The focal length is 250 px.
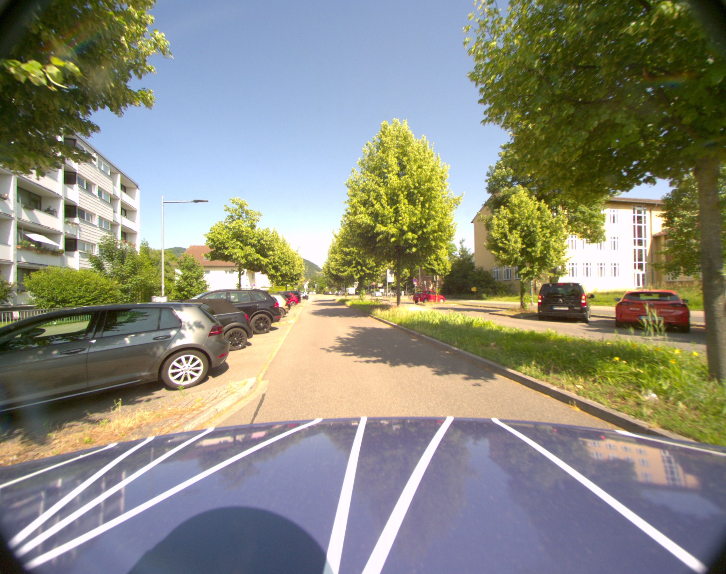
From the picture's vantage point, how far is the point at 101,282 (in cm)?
1466

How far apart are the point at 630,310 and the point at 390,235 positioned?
906 centimetres

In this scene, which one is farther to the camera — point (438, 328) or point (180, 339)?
point (438, 328)

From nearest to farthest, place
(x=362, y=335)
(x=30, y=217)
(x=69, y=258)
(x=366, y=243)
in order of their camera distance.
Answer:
(x=362, y=335) < (x=366, y=243) < (x=30, y=217) < (x=69, y=258)

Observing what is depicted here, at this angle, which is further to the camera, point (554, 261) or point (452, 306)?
point (452, 306)

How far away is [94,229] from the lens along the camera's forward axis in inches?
875

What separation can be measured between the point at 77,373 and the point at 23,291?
21.0m

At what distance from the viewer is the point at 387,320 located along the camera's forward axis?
11.5 meters

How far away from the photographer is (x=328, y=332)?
10190 mm

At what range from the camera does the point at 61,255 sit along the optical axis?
1846cm

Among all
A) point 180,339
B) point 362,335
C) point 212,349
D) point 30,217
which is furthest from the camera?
point 30,217

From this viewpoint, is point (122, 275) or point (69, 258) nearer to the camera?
point (122, 275)

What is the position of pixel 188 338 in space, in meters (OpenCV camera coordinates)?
(-2.92, 0.80, 4.25)

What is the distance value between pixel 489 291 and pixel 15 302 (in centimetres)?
3897

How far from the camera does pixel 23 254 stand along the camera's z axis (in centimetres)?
1577

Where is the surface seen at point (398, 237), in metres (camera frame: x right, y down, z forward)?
(1.49, -2.28, 11.04)

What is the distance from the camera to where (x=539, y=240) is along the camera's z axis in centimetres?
1384

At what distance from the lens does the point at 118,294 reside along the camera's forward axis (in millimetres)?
15876

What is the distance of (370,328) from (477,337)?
4521 millimetres

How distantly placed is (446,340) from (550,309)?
742 cm

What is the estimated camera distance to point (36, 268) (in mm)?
16666

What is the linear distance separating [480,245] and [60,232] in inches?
1841

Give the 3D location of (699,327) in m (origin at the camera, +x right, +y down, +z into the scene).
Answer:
(13.01, 1.45, 9.90)
